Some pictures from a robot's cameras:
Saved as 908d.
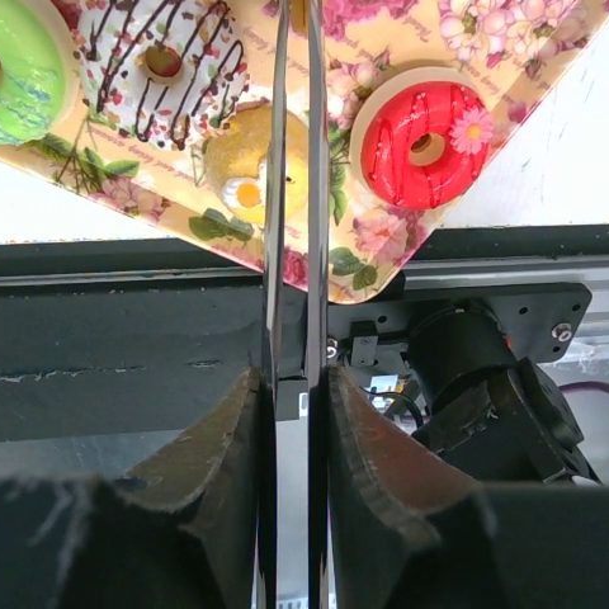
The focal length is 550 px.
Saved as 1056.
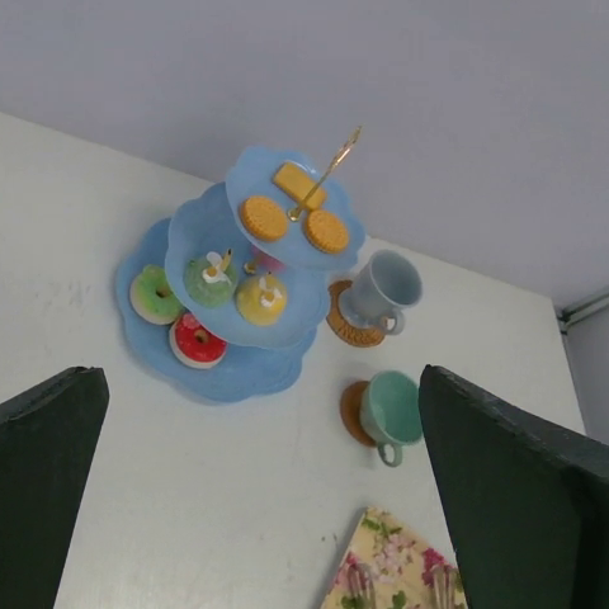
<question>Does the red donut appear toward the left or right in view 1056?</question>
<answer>left</answer>
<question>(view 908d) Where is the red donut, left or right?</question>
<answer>right</answer>
